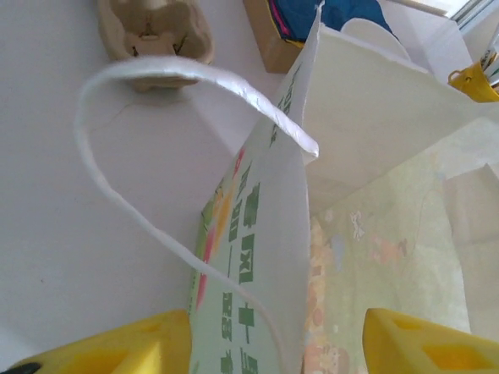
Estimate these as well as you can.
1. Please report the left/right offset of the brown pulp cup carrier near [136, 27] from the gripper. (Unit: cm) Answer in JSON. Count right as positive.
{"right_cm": -14.9}
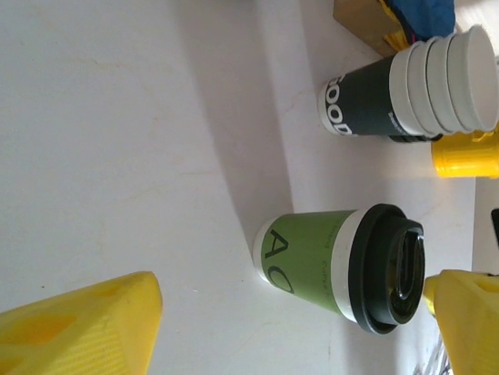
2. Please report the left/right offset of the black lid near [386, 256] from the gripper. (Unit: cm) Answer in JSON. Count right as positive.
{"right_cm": 5.7}
